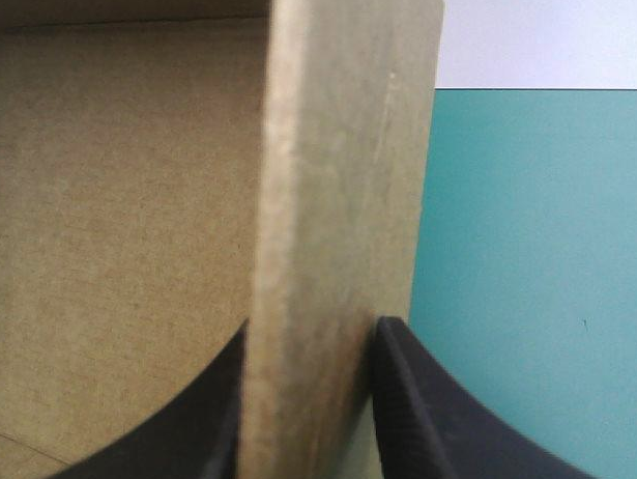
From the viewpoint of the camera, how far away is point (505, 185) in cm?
43.9

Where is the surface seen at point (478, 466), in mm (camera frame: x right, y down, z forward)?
(20, 28, 66)

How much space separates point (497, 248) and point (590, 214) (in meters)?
0.073

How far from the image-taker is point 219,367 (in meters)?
0.094

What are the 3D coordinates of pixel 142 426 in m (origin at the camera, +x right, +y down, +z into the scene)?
(-0.025, 0.027, 0.076)

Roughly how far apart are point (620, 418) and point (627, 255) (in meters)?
0.115

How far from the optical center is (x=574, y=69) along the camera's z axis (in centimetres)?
47.1

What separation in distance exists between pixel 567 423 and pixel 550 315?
0.073 m

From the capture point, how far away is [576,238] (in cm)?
39.3

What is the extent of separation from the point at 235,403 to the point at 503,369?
325mm

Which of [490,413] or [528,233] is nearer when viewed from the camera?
[490,413]

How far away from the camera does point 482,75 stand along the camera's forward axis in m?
0.509

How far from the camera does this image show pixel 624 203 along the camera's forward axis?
0.392 meters

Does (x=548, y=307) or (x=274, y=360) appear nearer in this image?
(x=274, y=360)

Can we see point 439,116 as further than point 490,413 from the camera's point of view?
Yes

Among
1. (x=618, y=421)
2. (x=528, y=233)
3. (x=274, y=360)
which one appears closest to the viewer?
(x=274, y=360)

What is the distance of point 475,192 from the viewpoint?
1.464 ft

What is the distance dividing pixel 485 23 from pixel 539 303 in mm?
318

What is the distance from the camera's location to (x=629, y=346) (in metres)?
0.345

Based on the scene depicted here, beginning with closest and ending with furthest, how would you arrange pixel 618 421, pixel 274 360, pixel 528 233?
pixel 274 360
pixel 618 421
pixel 528 233

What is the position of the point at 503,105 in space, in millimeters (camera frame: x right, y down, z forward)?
(175, -127, 481)

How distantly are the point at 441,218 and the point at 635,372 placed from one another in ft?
0.589

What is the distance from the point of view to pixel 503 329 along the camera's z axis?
0.381m
